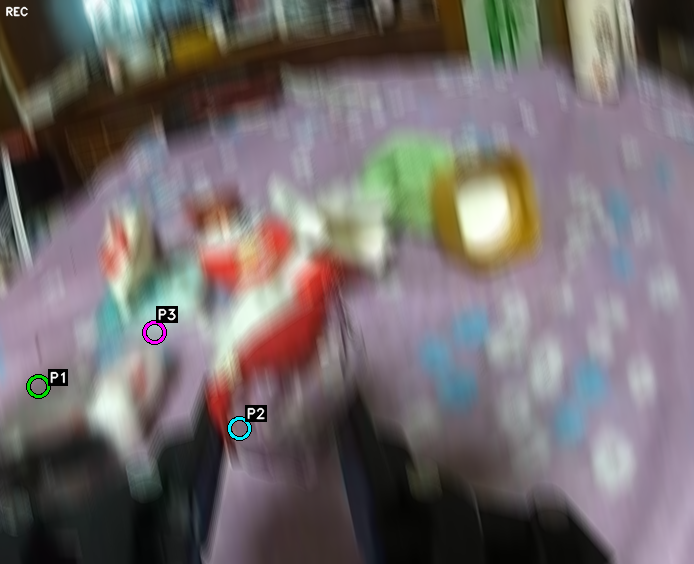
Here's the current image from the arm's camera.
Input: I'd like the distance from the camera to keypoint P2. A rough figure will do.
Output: about 9 cm
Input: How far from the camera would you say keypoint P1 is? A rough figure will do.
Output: about 24 cm
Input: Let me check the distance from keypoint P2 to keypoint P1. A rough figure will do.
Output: about 24 cm
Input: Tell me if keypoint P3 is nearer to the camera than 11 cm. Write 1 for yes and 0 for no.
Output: 0
